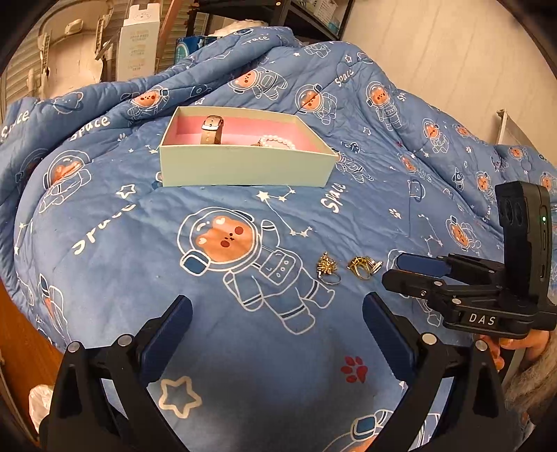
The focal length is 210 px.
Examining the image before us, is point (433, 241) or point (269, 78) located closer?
point (433, 241)

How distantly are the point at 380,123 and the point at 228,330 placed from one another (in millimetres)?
559

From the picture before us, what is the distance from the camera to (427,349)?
2.19 inches

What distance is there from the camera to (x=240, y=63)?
347mm

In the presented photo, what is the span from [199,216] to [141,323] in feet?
0.346

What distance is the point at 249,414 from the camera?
8.7 cm

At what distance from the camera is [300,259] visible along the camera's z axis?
178 mm

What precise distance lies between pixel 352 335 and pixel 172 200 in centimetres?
19.4

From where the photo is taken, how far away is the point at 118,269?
0.396 ft

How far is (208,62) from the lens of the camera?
0.305m

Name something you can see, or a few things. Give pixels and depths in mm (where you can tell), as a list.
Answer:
- pearl bracelet [279, 140]
- spiky ring [327, 268]
- brown-strap watch [211, 129]: 211 mm
- pale green box [244, 165]: 213 mm

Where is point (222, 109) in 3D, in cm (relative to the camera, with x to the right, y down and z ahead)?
(-8.6, -19.3, 28.2)

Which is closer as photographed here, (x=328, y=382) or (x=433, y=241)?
(x=328, y=382)

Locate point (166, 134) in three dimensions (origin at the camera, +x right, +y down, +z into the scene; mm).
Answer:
(-120, -109, 190)

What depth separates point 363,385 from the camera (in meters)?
0.108

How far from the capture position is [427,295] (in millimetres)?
126

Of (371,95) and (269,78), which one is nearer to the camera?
(269,78)

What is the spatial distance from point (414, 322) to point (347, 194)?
0.589 ft
